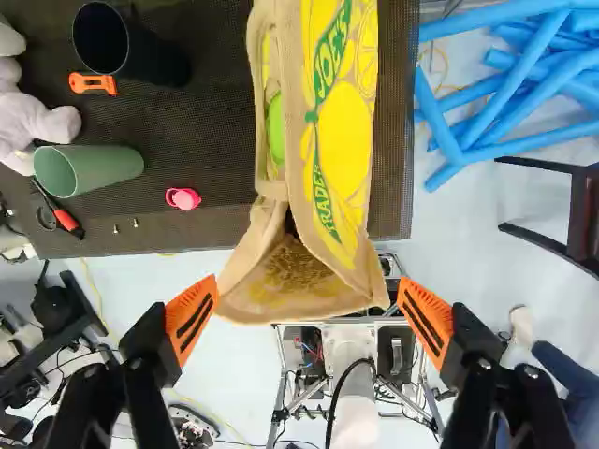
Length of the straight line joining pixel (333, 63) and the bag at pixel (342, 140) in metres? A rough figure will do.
0.09 m
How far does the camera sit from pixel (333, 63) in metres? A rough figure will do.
0.27 m
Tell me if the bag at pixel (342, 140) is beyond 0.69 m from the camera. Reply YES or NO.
NO
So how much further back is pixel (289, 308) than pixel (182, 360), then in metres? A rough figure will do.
0.13 m
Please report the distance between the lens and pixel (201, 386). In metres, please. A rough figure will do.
1.84 m
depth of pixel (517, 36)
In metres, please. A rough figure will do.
0.75 m
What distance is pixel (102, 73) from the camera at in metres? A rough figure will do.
0.30 m
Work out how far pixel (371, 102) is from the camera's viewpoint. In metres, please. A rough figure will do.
0.37 m
